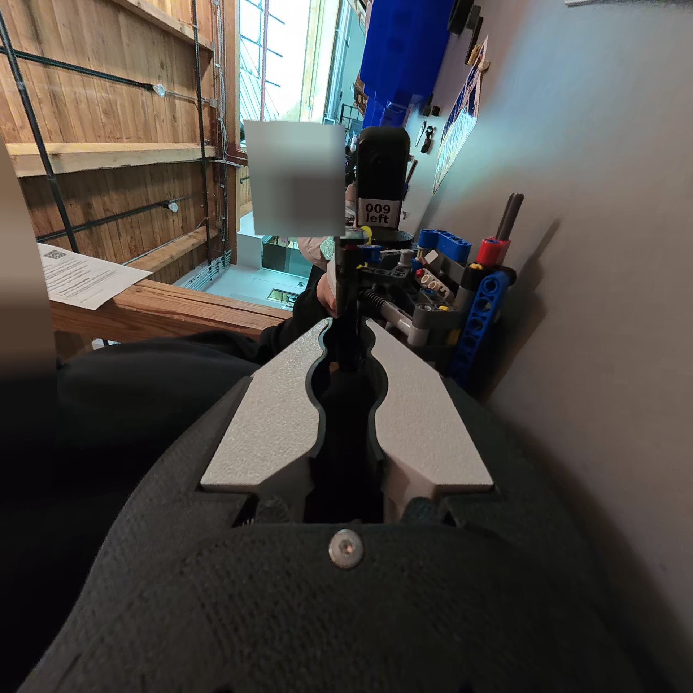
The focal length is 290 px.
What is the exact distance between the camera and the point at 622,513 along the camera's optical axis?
64 millimetres

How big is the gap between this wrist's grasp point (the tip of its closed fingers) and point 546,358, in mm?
89

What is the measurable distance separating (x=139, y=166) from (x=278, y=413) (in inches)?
185.04

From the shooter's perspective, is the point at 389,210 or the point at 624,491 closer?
the point at 624,491

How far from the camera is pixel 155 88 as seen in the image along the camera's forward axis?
3.23 metres

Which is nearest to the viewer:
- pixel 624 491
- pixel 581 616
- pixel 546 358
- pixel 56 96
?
pixel 581 616

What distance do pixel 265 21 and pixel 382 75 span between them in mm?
6236

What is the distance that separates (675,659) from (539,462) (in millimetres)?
43

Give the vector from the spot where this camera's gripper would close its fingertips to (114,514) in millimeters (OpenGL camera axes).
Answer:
(-150, -123, -35)

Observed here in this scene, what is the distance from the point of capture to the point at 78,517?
0.18 m

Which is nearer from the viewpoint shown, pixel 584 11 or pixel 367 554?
pixel 367 554

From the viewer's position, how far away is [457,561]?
0.05 metres

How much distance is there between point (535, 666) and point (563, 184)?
0.13m

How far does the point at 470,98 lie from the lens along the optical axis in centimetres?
23.0

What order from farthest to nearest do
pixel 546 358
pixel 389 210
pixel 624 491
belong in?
pixel 389 210 > pixel 546 358 > pixel 624 491

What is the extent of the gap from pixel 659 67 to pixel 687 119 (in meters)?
0.02

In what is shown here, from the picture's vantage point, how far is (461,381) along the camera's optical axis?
12.8cm

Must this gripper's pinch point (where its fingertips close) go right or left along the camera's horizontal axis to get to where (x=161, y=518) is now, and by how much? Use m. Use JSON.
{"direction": "left", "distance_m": 0.037}

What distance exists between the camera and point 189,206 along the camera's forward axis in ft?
15.16

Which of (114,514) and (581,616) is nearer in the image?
(581,616)

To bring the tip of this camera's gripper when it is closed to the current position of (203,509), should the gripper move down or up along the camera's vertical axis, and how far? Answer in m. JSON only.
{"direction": "down", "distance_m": 0.047}

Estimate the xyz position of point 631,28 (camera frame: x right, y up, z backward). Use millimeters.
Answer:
(89, 99, -90)

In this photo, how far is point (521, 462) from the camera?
0.225 feet

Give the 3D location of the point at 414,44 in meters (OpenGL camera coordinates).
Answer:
(0.089, 0.391, -0.377)

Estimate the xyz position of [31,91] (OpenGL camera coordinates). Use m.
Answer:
(-2.445, 1.982, -2.260)

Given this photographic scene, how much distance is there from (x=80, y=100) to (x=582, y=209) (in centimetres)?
419.3

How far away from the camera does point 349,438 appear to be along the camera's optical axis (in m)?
0.30
